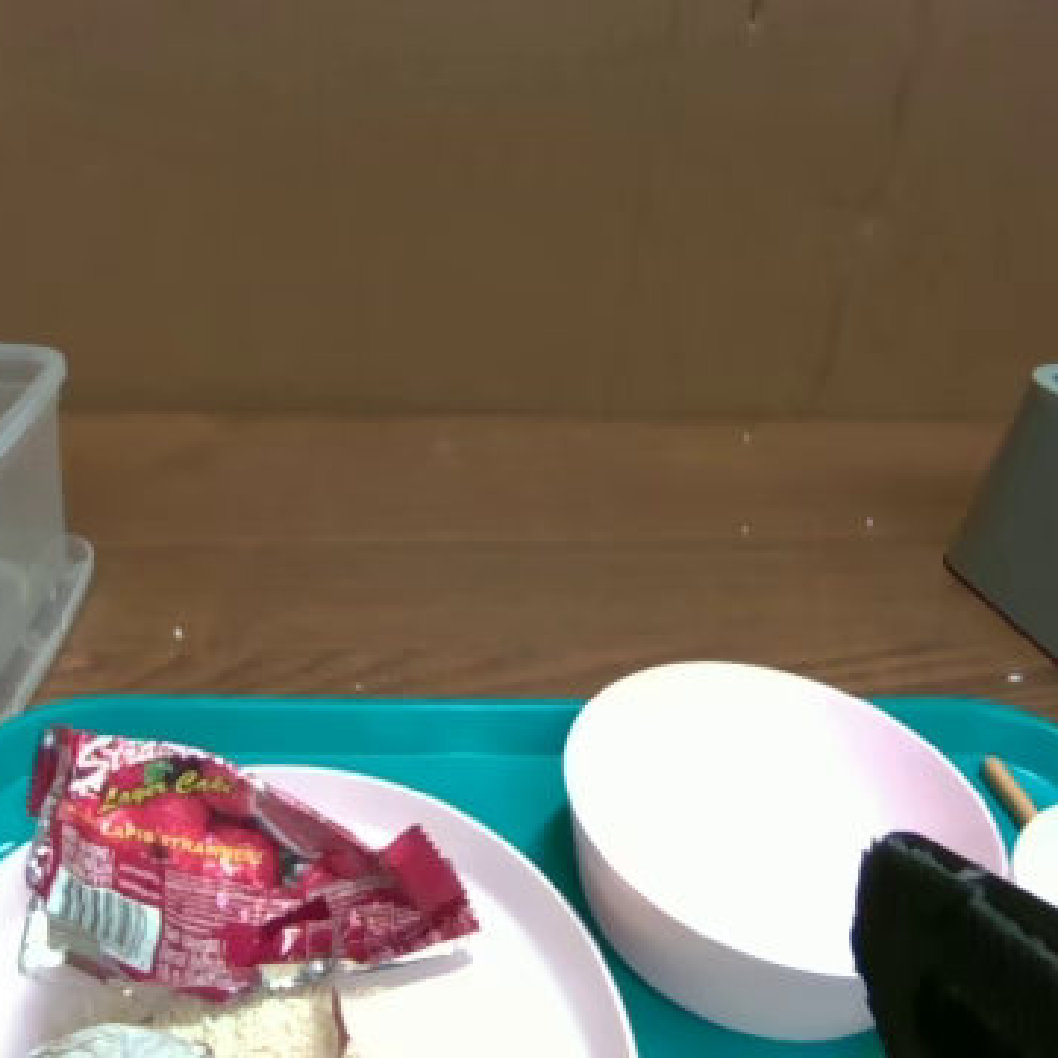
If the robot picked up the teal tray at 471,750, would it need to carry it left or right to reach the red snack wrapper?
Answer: left
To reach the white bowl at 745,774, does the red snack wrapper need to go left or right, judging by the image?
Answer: right
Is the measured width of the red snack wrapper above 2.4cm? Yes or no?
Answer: yes
